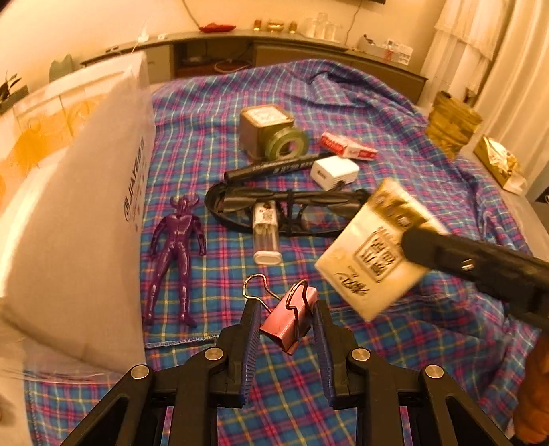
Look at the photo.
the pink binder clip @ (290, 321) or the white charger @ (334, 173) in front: The pink binder clip
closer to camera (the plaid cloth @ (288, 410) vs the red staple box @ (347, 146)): The plaid cloth
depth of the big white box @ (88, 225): 92 mm
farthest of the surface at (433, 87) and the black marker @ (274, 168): The surface at (433, 87)
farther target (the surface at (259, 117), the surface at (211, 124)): The surface at (211, 124)
